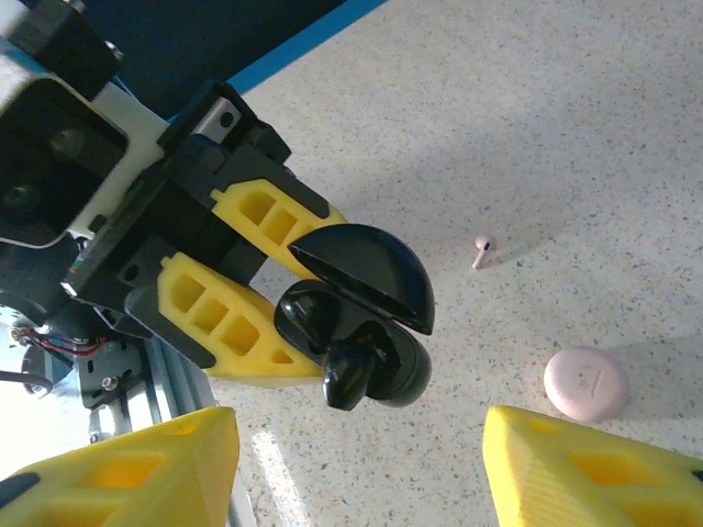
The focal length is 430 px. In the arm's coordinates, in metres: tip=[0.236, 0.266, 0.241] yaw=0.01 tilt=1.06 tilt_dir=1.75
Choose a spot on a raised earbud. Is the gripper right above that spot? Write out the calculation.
Raised earbud: pixel (349, 379)
Spot straight below the gripper: (462, 507)
Error right in the image: about -0.003 m
Error up in the image: about 0.012 m
Image right, in the arm's axes = (cos(yaw), sin(yaw)) = (cos(0.01), sin(0.01)) = (1.000, 0.010)
Image up, in the arm's axes = (-sin(yaw), cos(yaw)) = (-0.010, 1.000)
Move = error right * image right + error up * image up = -0.003 * (1.000, 0.010) + 0.012 * (-0.010, 1.000) = (-0.003, 0.012) m
Target = tip + move = (0.236, 0.266) + (-0.003, 0.012) = (0.233, 0.278) m
Length of the move = sqrt((-0.003)^2 + 0.012^2) = 0.012 m
Lined up (within 0.02 m)? 0.012 < 0.02, so yes
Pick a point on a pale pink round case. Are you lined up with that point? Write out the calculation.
Pale pink round case: pixel (586, 382)
Spot straight below the gripper: (462, 507)
Error right in the image: about 0.090 m
Error up in the image: about 0.067 m
Image right, in the arm's axes = (cos(yaw), sin(yaw)) = (cos(0.01), sin(0.01)) = (1.000, 0.010)
Image up, in the arm's axes = (-sin(yaw), cos(yaw)) = (-0.010, 1.000)
Move = error right * image right + error up * image up = 0.090 * (1.000, 0.010) + 0.067 * (-0.010, 1.000) = (0.089, 0.068) m
Target = tip + move = (0.236, 0.266) + (0.089, 0.068) = (0.325, 0.334) m
Length of the move = sqrt(0.089^2 + 0.068^2) = 0.112 m
Lined up (within 0.02 m)? 0.112 >= 0.02, so no
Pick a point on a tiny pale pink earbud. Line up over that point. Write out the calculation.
Tiny pale pink earbud: pixel (481, 250)
Spot straight below the gripper: (462, 507)
Error right in the image: about 0.043 m
Error up in the image: about 0.187 m
Image right, in the arm's axes = (cos(yaw), sin(yaw)) = (cos(0.01), sin(0.01)) = (1.000, 0.010)
Image up, in the arm's axes = (-sin(yaw), cos(yaw)) = (-0.010, 1.000)
Move = error right * image right + error up * image up = 0.043 * (1.000, 0.010) + 0.187 * (-0.010, 1.000) = (0.041, 0.187) m
Target = tip + move = (0.236, 0.266) + (0.041, 0.187) = (0.277, 0.453) m
Length of the move = sqrt(0.041^2 + 0.187^2) = 0.191 m
Lined up already (within 0.02 m)? 0.191 >= 0.02, so no
